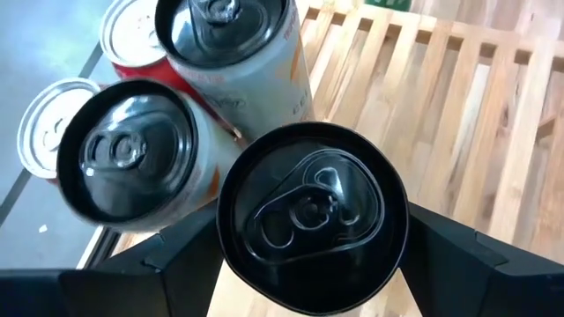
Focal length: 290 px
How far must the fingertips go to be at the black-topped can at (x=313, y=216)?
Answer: 1.1 in
